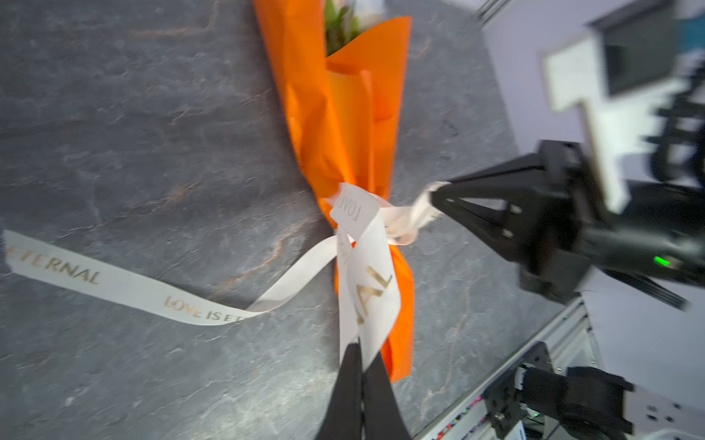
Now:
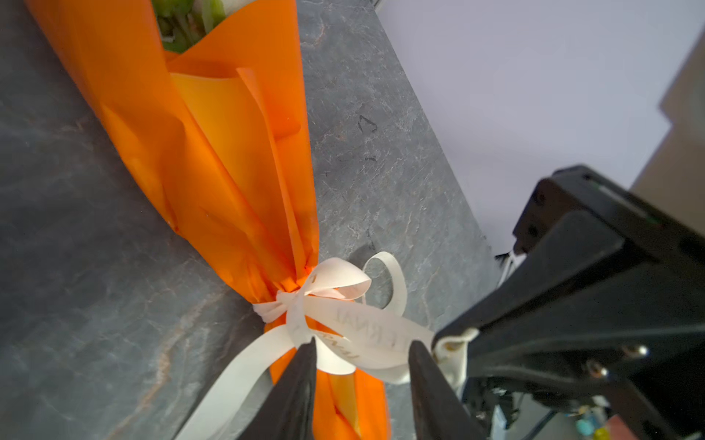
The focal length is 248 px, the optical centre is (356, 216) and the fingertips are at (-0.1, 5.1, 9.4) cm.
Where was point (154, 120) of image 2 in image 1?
[311, 95]
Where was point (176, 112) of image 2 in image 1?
[324, 92]
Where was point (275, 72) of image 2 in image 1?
[385, 75]
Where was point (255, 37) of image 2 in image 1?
[376, 49]
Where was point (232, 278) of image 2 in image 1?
[326, 208]
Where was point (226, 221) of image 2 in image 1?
[335, 167]
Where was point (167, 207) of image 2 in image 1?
[301, 151]
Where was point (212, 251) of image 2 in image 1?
[319, 187]
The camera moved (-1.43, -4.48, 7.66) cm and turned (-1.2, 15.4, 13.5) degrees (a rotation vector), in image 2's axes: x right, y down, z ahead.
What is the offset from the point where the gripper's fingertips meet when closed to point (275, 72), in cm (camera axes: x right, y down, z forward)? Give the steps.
Same point in image 1: (385, 75)
Lens distortion: small
Corrected for the turn = (385, 75) rotated by (1.2, -15.4, -13.5) degrees = (283, 70)
Disparity in x = 283 - 275 = 8 px, too small to triangulate
Depth by eye ≈ 21.5 cm
Right of the camera ≈ -7.0 cm
Down from the camera ≈ -11.7 cm
Offset = (right, down, depth) - fingertips = (-7.0, -11.7, 21.5) - (-0.1, 5.1, 9.4) = (-6.9, -16.8, 12.1) cm
Would closing now pinch that exact spot? no
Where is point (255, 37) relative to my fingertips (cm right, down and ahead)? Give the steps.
Same point in image 1: (376, 49)
Lens distortion: small, but non-square pixels can throw off triangulation
Depth by eye ≈ 21.3 cm
Right of the camera ≈ -8.7 cm
Down from the camera ≈ -14.4 cm
Offset = (right, down, depth) - fingertips = (-8.7, -14.4, 21.3) - (-0.1, 5.1, 9.4) = (-8.6, -19.5, 11.9) cm
Would closing now pinch that exact spot? no
